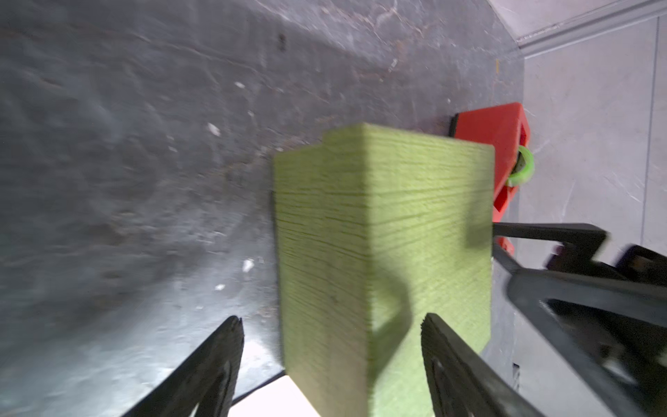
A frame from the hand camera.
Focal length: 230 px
**Question:** Looking at this photo, what's the depth of the box at (382,234)? No need to be exact.
**Answer:** 9 centimeters

**Question:** Depth of the point at (199,142) from the viewer? No need to be exact.
**Answer:** 11 centimeters

**Question:** how far between the point at (199,142) and the box at (382,234)
No need to be exact.
**Answer:** 9 centimeters

**Question:** I'm trying to tell which is farther from the camera, the point at (312,370) or the point at (387,107).
**Answer:** the point at (387,107)

